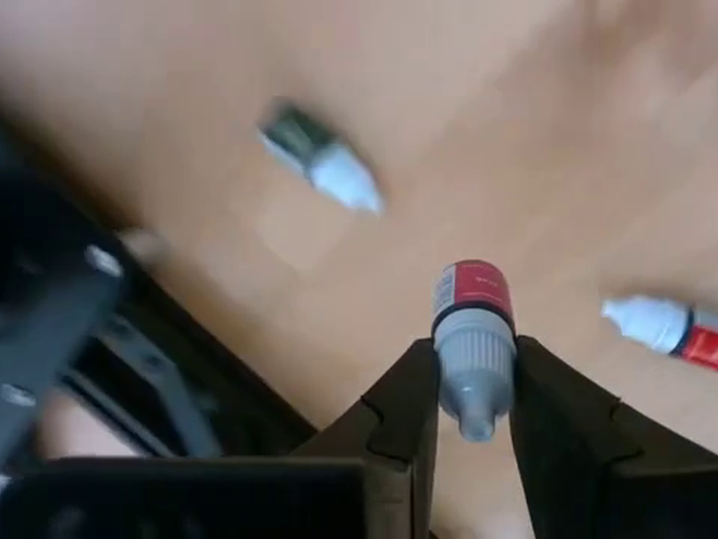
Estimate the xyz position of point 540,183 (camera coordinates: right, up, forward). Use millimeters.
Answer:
(64, 30, 165)

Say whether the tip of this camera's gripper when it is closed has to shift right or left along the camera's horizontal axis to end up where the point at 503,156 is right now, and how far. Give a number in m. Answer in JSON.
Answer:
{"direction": "right", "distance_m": 0.029}

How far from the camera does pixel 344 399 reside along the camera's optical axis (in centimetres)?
22.7

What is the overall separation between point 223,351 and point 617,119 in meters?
0.190

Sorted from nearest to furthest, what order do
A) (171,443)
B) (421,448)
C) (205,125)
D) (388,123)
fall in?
(421,448) < (388,123) < (205,125) < (171,443)

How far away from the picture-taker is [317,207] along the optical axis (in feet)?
0.642

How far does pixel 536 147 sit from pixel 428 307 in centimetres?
7.5

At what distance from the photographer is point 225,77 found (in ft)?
0.618

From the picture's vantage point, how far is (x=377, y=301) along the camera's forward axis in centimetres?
20.3

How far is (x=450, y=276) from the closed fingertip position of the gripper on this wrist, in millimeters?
19

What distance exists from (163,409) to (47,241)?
0.087 m

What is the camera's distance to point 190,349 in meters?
0.222

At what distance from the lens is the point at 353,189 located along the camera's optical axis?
0.174 meters

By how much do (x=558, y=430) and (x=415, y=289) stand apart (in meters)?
0.136

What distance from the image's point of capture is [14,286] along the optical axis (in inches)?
8.73

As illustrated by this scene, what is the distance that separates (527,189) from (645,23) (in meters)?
0.061

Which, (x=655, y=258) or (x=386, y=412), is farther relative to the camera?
(x=655, y=258)

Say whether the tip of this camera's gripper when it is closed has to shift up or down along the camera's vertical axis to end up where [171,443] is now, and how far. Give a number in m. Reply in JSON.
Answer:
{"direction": "down", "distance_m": 0.062}

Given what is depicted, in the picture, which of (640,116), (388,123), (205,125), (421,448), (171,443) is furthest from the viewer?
(171,443)

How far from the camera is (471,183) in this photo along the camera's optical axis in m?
0.174

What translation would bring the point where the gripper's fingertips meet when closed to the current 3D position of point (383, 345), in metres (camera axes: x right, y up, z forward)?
(-0.011, -0.012, 0.102)

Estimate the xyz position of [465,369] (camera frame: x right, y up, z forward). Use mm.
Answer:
(19, -18, 86)

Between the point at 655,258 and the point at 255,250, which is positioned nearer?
the point at 655,258

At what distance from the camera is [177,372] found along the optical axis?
21.5cm

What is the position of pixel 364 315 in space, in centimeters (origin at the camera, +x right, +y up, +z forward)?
(0.3, -1.9, 20.7)

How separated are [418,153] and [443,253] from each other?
3.9cm
